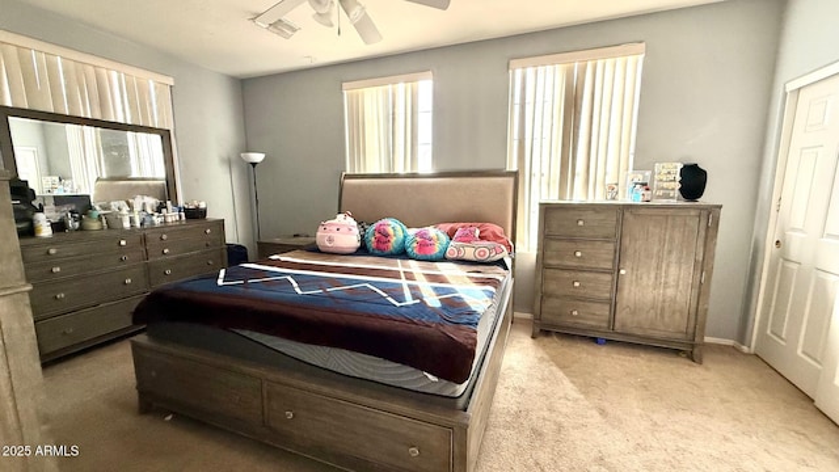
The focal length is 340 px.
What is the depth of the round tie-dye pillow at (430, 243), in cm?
270.4
